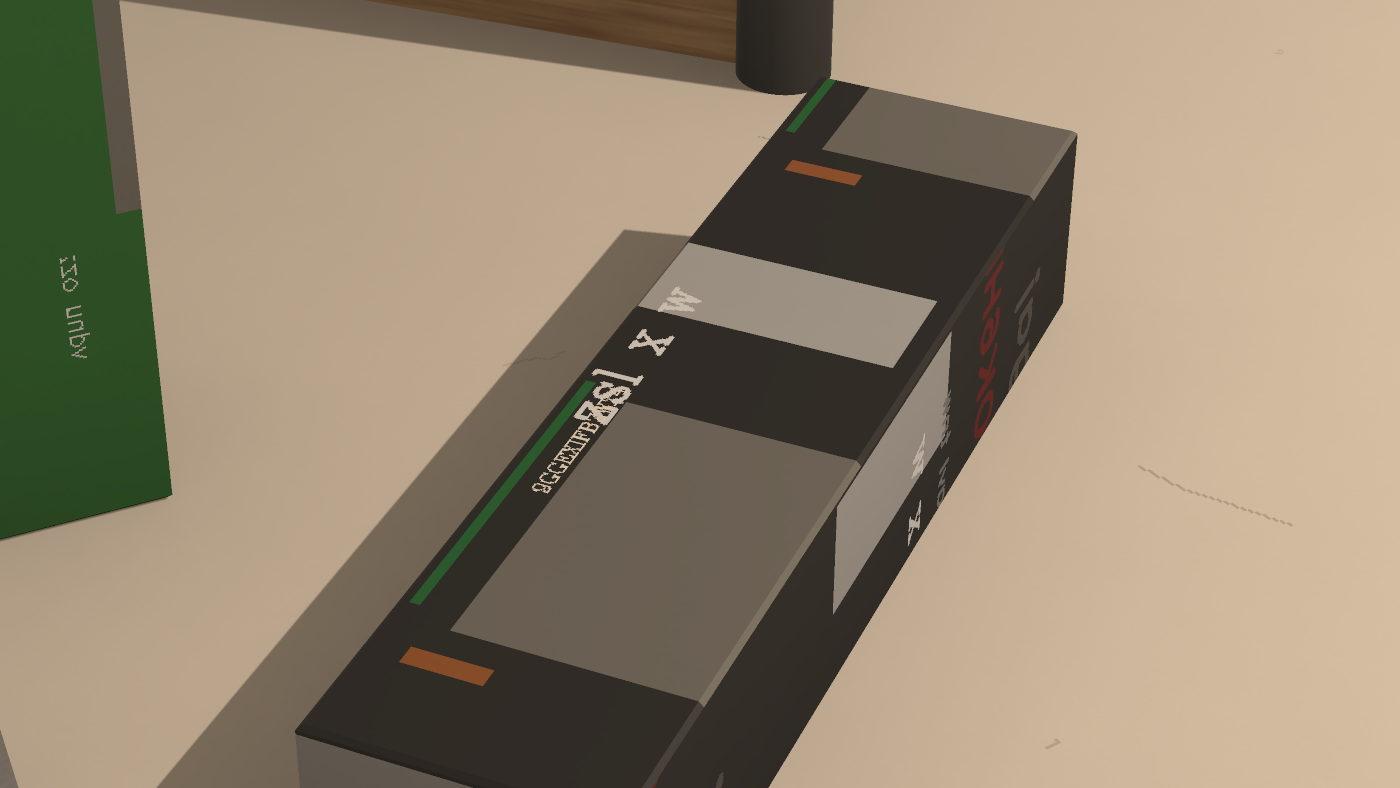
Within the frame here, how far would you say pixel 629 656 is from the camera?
442mm

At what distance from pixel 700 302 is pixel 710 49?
149 millimetres

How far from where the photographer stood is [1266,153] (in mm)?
624

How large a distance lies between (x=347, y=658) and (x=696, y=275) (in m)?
0.083

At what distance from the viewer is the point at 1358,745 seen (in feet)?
1.587

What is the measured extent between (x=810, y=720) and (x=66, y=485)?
128 millimetres

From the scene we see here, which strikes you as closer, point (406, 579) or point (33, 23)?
point (33, 23)

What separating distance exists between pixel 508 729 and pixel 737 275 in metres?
0.115

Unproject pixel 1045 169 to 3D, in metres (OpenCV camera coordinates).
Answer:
(0.059, -0.038, 0.548)

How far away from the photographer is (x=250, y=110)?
63.5cm

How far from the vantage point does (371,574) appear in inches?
20.30

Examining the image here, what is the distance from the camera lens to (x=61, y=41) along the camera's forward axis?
0.478 meters

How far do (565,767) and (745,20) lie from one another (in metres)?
0.247

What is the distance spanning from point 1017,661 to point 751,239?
0.084m

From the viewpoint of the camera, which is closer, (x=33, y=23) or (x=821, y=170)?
(x=33, y=23)

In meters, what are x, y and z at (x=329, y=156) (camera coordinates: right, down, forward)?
(-0.071, -0.046, 0.621)

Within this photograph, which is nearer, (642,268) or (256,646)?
(256,646)

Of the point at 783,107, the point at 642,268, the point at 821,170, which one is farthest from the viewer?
the point at 783,107

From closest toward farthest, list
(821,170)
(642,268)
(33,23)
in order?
(33,23) → (821,170) → (642,268)

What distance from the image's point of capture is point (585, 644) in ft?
1.457

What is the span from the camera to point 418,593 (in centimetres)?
45.3

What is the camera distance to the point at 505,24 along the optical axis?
66.4cm

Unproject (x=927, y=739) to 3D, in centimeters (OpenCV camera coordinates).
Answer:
(3.4, 5.2, 48.4)
